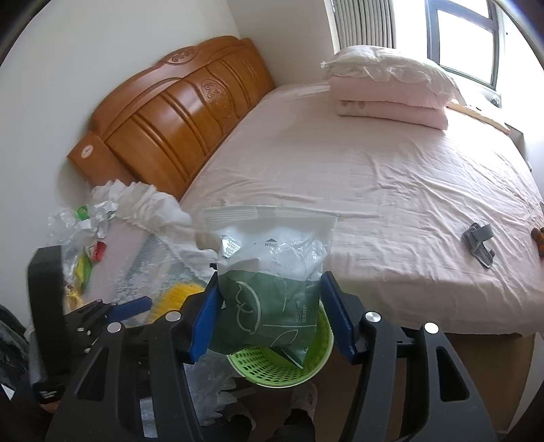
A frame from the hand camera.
Say which is more distant from the camera: the basket @ column 272, row 367 or the wooden headboard @ column 177, row 112.
The wooden headboard

Is it the case that the pillow @ column 391, row 92 is closer to the camera than the spot at pixel column 248, row 336? True or false?
False

How much farther off is the bed @ column 374, row 170 than the spot at pixel column 291, row 239?
59.6 cm

